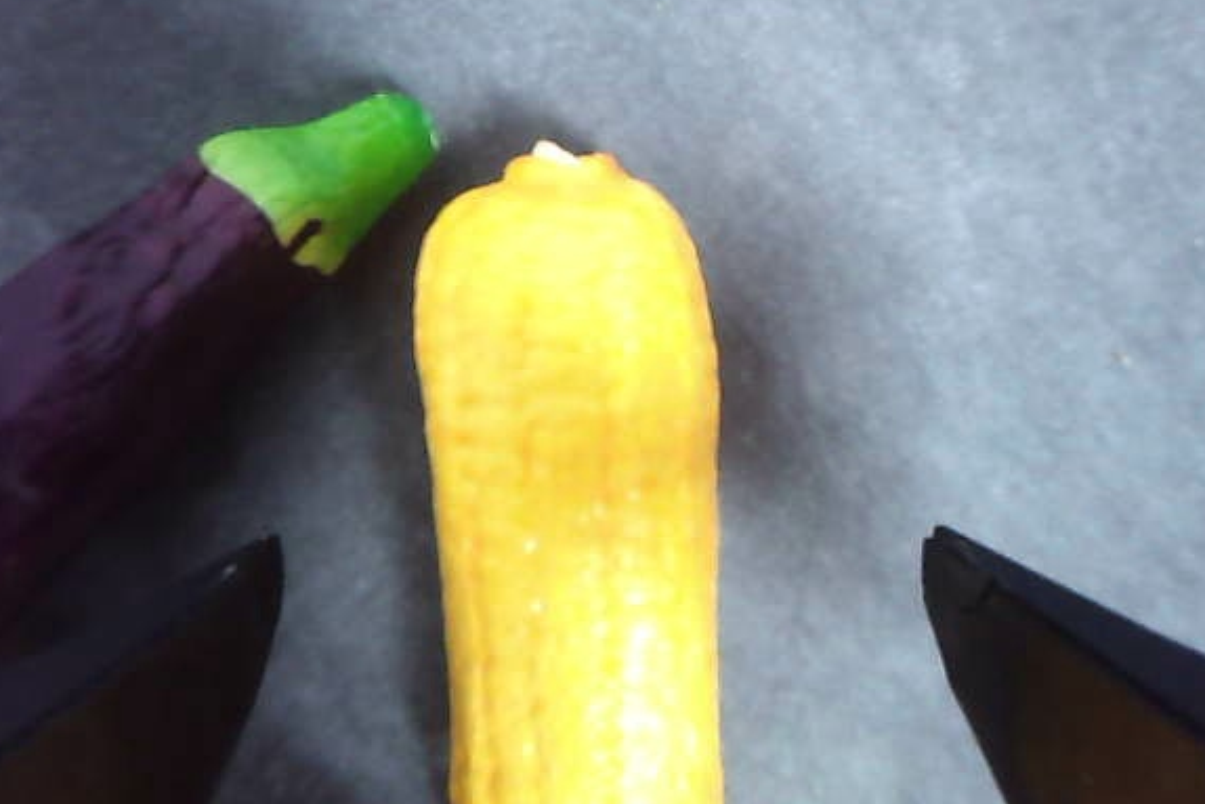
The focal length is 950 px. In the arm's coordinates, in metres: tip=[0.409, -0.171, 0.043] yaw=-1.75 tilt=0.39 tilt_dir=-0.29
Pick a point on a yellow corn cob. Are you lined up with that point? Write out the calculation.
Yellow corn cob: at (574, 517)
Spot straight below the gripper: (605, 563)
Error right in the image ≈ -0.004 m
Error up in the image ≈ 0.006 m
Image right, in the arm's axes = (cos(yaw), sin(yaw)) = (cos(-1.75), sin(-1.75)) = (-0.178, -0.984)
Image up, in the arm's axes = (-sin(yaw), cos(yaw)) = (0.984, -0.178)
Move = error right × image right + error up × image up = -0.004 × (-0.178, -0.984) + 0.006 × (0.984, -0.178) = (0.007, 0.003) m
New position = tip + move = (0.409, -0.171) + (0.007, 0.003) = (0.416, -0.168) m
Distance to move = √(0.007² + 0.003²) = 0.008 m
Lined up (within 0.02 m)? 0.008 < 0.02, so yes
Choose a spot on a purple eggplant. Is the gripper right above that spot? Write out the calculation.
Purple eggplant: at (108, 351)
Spot straight below the gripper: (605, 563)
Error right in the image ≈ -0.068 m
Error up in the image ≈ 0.029 m
Image right, in the arm's axes = (cos(yaw), sin(yaw)) = (cos(-1.75), sin(-1.75)) = (-0.178, -0.984)
Image up, in the arm's axes = (-sin(yaw), cos(yaw)) = (0.984, -0.178)
Move = error right × image right + error up × image up = -0.068 × (-0.178, -0.984) + 0.029 × (0.984, -0.178) = (0.041, 0.062) m
New position = tip + move = (0.409, -0.171) + (0.041, 0.062) = (0.450, -0.109) m
Distance to move = √(0.041² + 0.062²) = 0.074 m
Lined up (within 0.02 m)? 0.074 ≥ 0.02, so no
